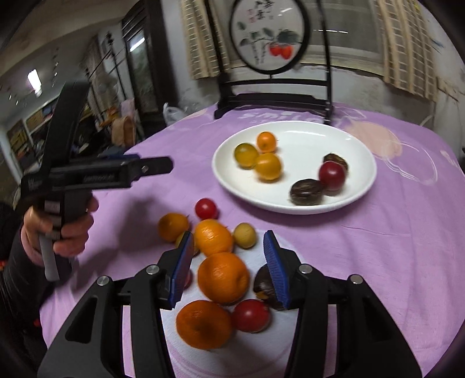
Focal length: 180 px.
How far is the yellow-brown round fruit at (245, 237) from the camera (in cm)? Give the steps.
Actual size ≈ 2.7 cm
Edges: (240, 223), (249, 248)
Size in the image = √((249 - 240)² + (248 - 223)²) = 27 px
Distance from the camera = focal length × actual size / size in the image = 180 × 2.7 / 27 = 18.0 cm
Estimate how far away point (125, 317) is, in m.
0.129
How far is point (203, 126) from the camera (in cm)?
48.1
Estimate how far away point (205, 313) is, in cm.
10.8
